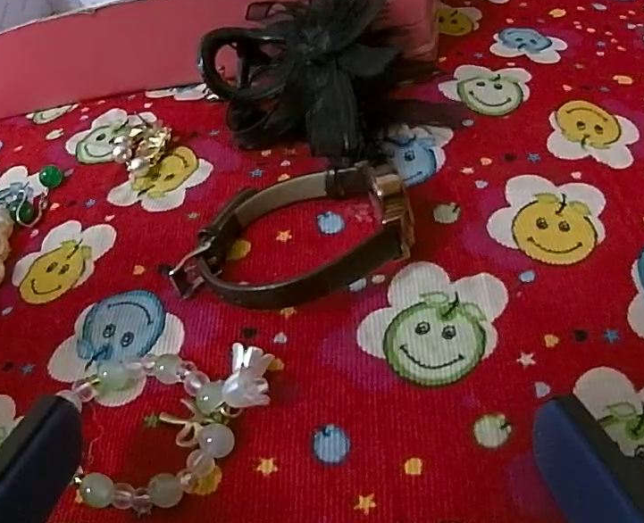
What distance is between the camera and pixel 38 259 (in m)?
0.18

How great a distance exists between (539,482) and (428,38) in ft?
0.61

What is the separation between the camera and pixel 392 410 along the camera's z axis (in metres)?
0.13

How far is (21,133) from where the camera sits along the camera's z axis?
24.1 centimetres

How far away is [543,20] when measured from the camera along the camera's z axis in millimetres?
252

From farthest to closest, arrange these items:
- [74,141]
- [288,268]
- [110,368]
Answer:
1. [74,141]
2. [288,268]
3. [110,368]

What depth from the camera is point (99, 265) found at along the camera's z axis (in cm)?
17.1

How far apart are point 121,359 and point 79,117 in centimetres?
14.7

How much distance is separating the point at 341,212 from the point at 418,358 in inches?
2.37

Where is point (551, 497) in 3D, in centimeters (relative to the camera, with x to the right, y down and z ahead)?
(5.0, 5.2, 10.4)

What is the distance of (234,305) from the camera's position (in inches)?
6.01

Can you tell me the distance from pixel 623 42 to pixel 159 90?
232mm

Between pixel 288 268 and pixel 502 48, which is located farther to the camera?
pixel 502 48

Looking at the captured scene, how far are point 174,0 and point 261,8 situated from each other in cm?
4.0

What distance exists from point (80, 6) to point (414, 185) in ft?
1.11

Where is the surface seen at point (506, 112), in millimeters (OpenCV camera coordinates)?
(71, -57, 198)

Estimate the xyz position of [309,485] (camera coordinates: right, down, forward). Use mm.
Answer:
(-3, 50, 115)

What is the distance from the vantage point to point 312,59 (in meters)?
0.17

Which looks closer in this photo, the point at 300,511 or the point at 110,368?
the point at 300,511

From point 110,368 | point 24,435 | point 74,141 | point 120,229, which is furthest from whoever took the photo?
point 74,141

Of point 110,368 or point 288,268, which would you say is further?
point 288,268

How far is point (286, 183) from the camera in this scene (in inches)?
7.02

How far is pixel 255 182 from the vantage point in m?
0.19
